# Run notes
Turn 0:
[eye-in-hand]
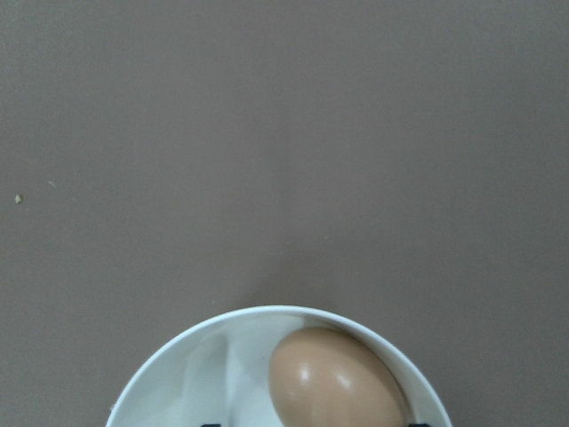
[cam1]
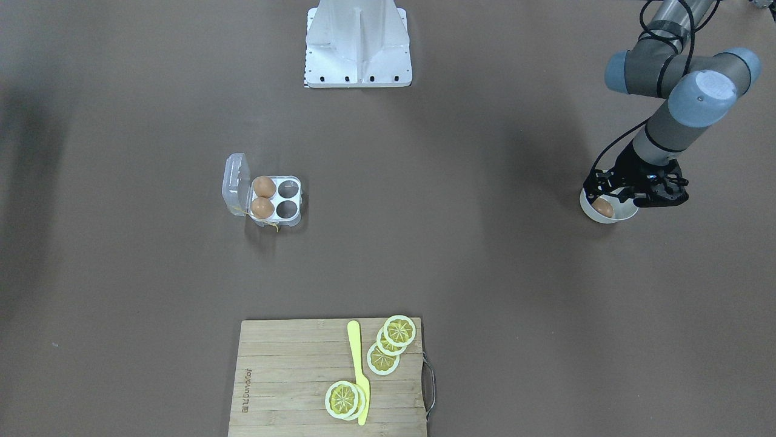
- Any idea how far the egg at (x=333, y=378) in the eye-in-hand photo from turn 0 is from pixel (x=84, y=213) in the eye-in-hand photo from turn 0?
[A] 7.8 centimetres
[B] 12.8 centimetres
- [B]
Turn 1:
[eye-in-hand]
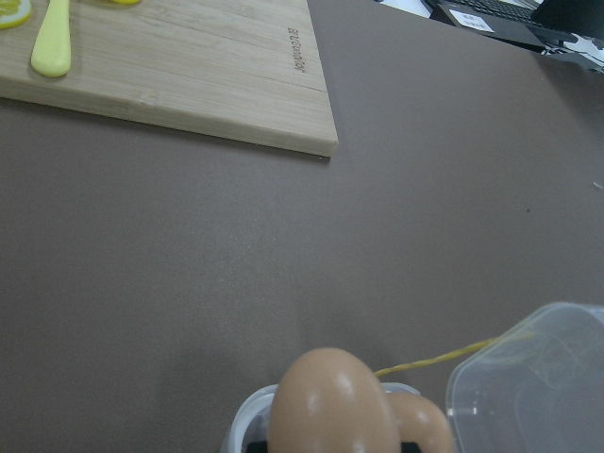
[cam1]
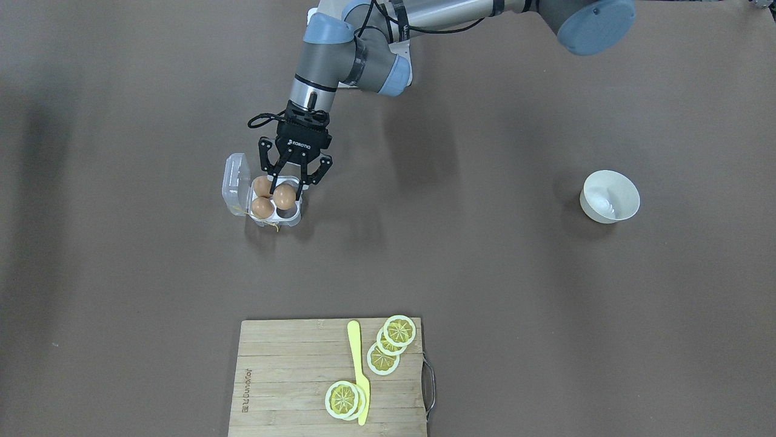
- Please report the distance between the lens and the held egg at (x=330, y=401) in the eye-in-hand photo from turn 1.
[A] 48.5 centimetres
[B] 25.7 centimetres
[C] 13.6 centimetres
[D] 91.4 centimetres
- [C]
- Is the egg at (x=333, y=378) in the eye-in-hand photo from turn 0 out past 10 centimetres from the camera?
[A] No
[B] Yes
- [B]
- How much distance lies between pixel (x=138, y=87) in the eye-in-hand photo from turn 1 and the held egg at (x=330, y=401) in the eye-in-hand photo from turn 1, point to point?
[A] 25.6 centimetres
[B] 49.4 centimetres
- [A]
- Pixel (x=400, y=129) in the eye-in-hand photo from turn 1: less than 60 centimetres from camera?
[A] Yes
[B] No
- [A]
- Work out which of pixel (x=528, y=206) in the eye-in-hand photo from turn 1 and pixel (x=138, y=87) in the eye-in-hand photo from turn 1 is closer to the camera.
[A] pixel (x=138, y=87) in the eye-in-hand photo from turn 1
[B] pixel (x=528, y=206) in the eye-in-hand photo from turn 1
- [A]
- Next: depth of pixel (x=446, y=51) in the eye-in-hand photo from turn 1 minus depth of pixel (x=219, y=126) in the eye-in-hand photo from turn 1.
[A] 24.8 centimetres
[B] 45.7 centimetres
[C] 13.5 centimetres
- [A]
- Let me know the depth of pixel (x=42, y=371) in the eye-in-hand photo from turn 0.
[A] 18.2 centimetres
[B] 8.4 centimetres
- [A]
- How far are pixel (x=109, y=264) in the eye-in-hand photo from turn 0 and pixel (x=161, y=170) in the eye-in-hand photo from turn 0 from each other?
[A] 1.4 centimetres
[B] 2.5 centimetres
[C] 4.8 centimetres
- [C]
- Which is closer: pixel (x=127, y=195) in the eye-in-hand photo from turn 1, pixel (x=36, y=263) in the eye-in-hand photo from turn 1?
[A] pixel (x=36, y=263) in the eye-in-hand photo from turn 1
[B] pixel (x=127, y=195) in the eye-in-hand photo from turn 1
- [A]
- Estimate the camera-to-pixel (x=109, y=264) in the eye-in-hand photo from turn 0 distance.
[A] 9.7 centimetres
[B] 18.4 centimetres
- [B]
